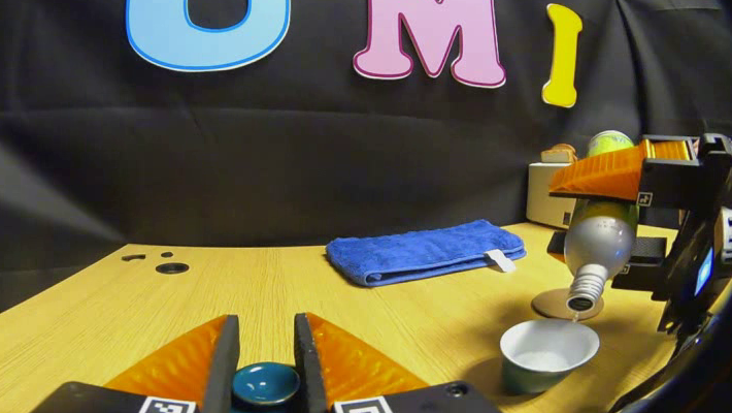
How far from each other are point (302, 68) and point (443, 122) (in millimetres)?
311

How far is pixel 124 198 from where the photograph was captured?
0.48m

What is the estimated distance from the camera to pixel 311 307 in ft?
1.26

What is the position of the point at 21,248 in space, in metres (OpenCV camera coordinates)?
(-0.604, 0.121, 0.350)

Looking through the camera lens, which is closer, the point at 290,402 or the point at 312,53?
the point at 290,402

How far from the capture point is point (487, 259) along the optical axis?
1.745ft

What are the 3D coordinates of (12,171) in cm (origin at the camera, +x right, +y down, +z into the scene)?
(-60.9, -4.6, 32.7)

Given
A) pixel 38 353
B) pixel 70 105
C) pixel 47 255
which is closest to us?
pixel 38 353

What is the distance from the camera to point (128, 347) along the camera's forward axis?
21.6 centimetres

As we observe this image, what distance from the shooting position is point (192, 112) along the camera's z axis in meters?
0.47

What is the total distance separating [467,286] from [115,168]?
2.004 ft

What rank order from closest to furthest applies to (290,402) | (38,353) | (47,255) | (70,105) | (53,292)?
(290,402) → (38,353) → (53,292) → (70,105) → (47,255)

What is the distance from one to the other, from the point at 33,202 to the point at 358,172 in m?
0.63

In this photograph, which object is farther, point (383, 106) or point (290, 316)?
point (383, 106)

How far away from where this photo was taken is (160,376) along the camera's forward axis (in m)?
0.08

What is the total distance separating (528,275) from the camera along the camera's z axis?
0.47 metres

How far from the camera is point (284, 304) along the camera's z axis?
0.39 meters

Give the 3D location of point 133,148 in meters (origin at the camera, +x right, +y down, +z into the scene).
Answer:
(-0.389, -0.107, 0.448)

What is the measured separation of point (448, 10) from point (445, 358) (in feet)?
2.16

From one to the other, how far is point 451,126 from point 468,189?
0.17 metres

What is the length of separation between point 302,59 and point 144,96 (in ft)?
0.92

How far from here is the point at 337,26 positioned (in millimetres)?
497

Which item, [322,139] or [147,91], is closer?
[147,91]
